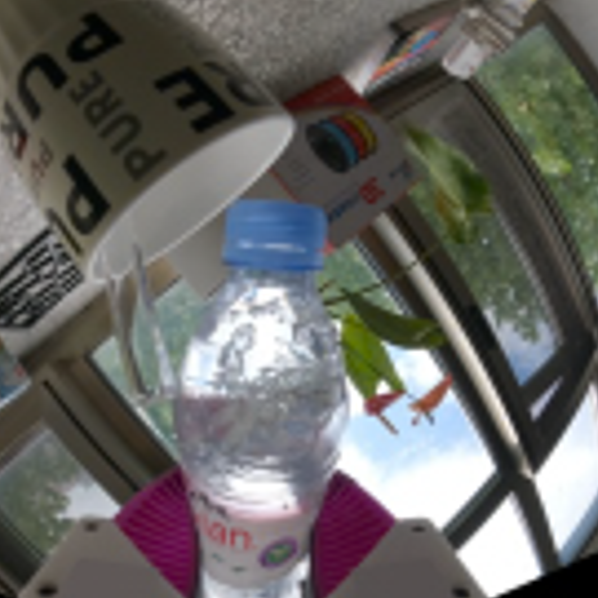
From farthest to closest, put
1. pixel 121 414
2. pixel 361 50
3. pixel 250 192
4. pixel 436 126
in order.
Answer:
pixel 436 126 > pixel 121 414 > pixel 361 50 > pixel 250 192

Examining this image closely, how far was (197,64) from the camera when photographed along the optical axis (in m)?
0.087

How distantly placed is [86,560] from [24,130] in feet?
0.389

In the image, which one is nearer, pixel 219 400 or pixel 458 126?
pixel 219 400

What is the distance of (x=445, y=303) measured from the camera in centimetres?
84.1

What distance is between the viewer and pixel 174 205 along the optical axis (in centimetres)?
15.5

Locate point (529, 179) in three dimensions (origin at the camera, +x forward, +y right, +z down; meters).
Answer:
(0.971, 0.704, -0.360)

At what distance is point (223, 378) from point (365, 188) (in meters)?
0.483

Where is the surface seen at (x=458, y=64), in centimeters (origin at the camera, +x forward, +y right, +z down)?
(61.4, 33.2, -46.4)

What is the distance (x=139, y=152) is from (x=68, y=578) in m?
0.105

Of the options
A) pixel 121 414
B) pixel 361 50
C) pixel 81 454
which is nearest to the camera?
pixel 361 50

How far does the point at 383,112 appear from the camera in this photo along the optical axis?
32.74 inches

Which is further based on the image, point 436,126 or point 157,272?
point 436,126

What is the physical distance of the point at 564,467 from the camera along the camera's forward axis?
1104mm

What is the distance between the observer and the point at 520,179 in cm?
100.2

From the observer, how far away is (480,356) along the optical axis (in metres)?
0.859

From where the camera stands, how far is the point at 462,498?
960 mm

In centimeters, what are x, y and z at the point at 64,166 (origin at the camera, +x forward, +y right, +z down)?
(8.3, -5.9, -3.5)

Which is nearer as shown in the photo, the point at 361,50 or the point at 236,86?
the point at 236,86

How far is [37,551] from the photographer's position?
632mm

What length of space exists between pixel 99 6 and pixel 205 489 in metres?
0.147

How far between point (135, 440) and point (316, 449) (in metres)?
0.753

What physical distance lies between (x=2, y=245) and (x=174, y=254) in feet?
0.656
